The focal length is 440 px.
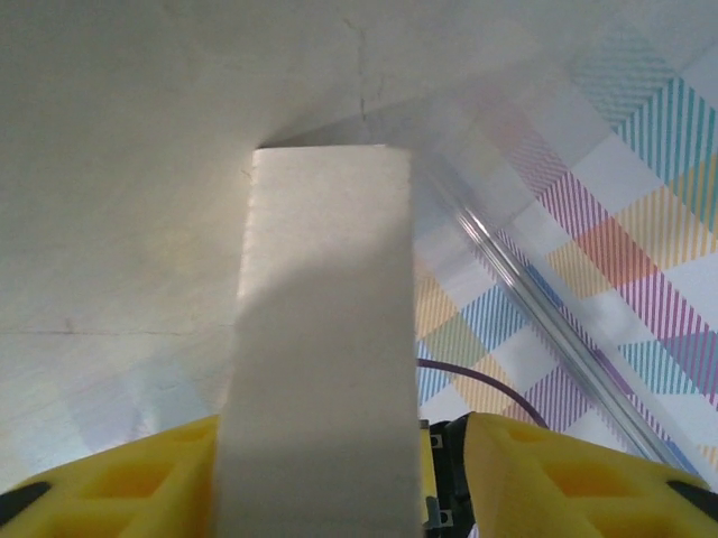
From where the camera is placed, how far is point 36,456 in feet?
0.550

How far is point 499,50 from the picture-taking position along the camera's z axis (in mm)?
107

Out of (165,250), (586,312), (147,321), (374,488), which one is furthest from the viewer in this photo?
(586,312)

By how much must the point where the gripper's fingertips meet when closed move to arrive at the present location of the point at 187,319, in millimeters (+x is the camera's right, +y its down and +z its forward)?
(-52, -20, 45)

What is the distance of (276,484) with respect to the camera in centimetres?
6.2

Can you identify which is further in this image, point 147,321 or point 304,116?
point 147,321

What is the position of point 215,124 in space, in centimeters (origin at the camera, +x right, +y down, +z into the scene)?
(-2.1, -2.2, 6.6)

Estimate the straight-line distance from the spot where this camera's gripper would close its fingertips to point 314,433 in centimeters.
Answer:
3.1

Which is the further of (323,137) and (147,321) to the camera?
(147,321)

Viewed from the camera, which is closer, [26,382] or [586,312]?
[26,382]

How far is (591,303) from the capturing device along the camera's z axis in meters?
0.676

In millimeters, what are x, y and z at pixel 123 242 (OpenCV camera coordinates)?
(-41, -5, 78)

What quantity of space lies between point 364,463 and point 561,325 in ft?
2.568

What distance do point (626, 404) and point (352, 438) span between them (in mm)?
830

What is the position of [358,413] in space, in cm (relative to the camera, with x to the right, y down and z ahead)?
(0.1, 2.2, 6.6)

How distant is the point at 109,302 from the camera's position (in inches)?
3.73

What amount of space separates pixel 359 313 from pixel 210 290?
2.76 inches

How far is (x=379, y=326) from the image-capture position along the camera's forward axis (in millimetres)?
71

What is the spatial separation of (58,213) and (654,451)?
89.5 cm

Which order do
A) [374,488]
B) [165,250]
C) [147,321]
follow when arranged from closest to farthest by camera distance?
1. [374,488]
2. [165,250]
3. [147,321]

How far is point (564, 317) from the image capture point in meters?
0.757

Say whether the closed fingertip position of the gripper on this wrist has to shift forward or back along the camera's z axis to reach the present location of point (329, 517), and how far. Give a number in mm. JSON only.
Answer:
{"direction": "back", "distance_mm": 31}

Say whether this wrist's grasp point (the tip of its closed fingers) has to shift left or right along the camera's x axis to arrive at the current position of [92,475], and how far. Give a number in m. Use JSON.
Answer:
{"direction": "left", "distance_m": 0.040}

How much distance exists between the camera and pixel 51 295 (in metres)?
0.078

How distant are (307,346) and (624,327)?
2.326 feet

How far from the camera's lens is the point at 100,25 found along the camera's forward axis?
4.3 centimetres
